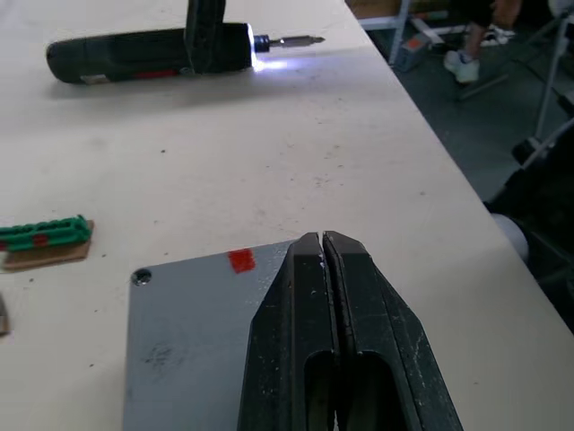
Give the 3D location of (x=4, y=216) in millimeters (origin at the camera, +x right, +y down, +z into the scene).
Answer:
(-182, 1, 222)

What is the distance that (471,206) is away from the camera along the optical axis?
9.25 inches

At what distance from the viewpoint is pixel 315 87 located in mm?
316

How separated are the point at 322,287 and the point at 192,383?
0.236ft

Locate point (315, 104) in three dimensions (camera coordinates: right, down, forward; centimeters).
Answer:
(2.3, -9.4, 30.0)

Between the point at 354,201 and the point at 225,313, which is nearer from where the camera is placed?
the point at 225,313

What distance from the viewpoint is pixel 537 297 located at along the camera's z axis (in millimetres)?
196

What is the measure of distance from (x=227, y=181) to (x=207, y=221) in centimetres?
3.5

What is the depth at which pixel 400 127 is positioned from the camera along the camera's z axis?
0.284 meters

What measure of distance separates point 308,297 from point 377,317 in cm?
1.3

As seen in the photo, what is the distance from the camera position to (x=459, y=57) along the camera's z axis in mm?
1490

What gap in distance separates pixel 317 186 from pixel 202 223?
8.2 centimetres

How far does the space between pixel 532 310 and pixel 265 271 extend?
15.6 centimetres

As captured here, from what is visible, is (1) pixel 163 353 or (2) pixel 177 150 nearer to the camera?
(1) pixel 163 353

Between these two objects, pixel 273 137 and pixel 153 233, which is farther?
pixel 273 137

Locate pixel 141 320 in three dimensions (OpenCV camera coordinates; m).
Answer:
(-0.054, 0.038, 0.127)

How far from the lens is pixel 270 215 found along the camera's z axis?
0.227 meters

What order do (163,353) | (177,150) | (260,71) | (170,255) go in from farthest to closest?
(260,71) → (177,150) → (170,255) → (163,353)

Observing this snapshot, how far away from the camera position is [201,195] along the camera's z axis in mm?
235

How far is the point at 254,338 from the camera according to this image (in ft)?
0.203

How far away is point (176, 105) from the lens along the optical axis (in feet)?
0.964

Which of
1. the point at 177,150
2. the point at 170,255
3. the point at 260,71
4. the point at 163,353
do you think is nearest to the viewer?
the point at 163,353

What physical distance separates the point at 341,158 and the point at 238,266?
5.84 inches
